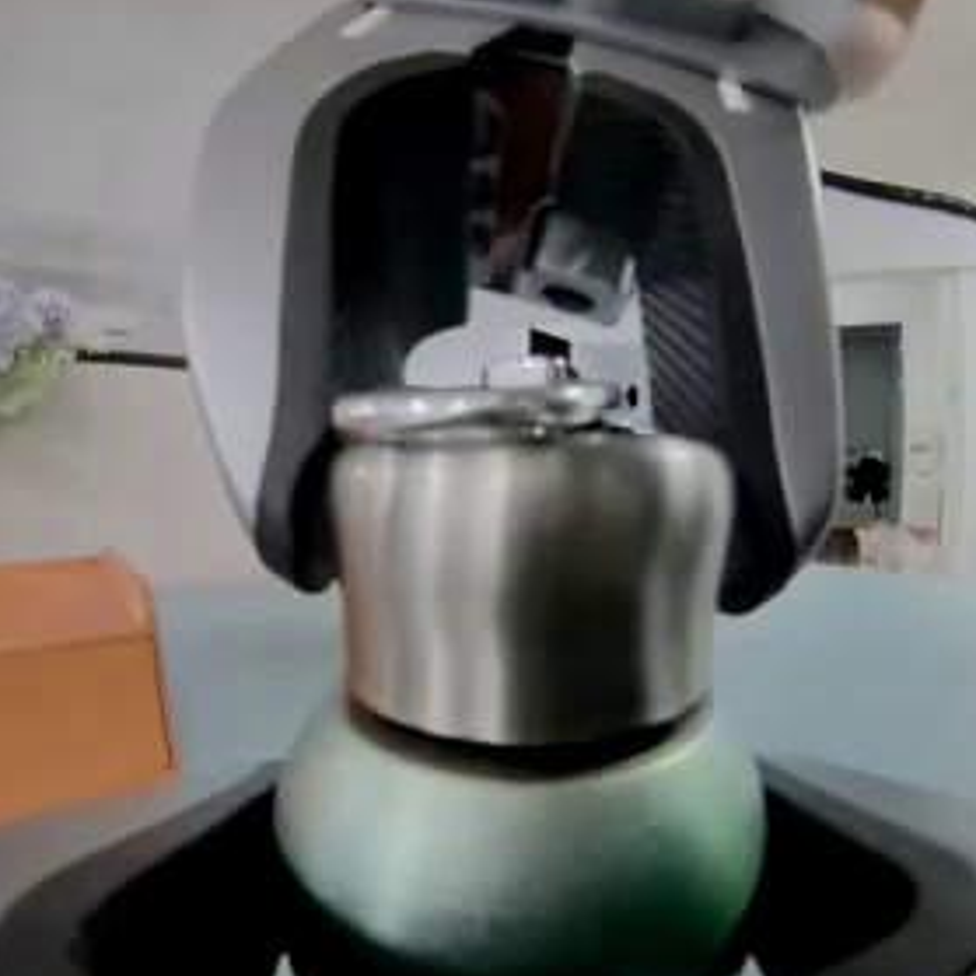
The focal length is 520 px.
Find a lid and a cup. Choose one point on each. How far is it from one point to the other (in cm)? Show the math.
Lid: pixel (526, 575), depth ≈ 6.0 cm
Cup: pixel (519, 848), depth ≈ 5.8 cm
Gap across the image ≈ 3.4 cm
Depth gap = 6.0 - 5.8 = 0.2 cm
Straight-line distance = sqrt(gap across the image^2 + depth gap^2) = sqrt(3.4^2 + 0.2^2) = 3.4 cm
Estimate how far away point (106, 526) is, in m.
0.49
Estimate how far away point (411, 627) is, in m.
0.07
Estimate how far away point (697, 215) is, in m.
0.08
